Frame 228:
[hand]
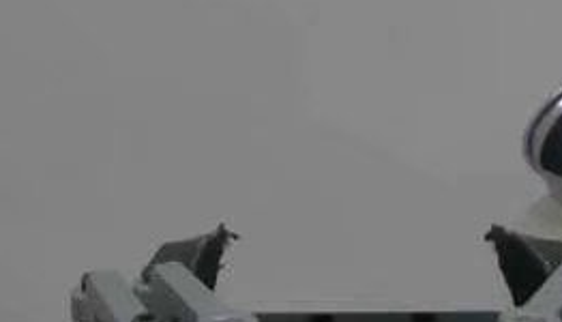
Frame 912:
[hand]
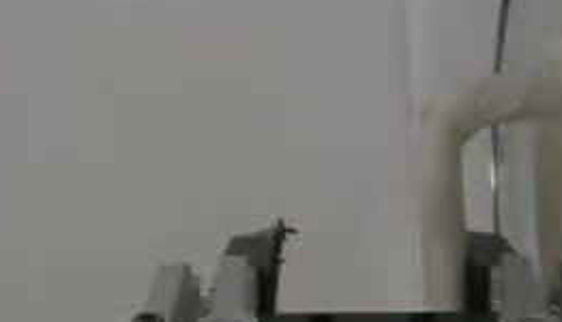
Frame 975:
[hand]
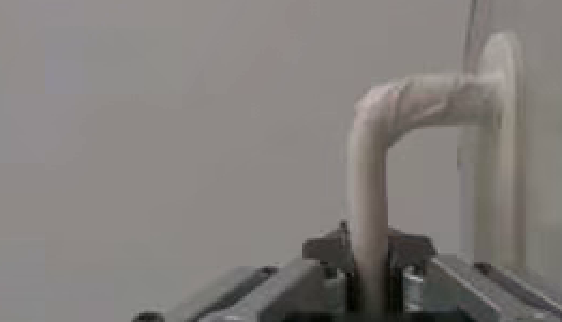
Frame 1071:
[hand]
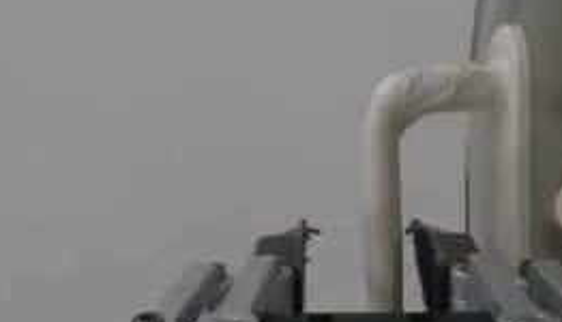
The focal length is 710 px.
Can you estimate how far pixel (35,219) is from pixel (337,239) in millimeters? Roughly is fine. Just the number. 203
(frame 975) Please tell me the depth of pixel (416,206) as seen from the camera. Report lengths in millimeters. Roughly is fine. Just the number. 531
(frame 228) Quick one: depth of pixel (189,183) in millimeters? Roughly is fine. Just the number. 621
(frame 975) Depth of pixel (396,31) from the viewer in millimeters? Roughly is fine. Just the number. 518
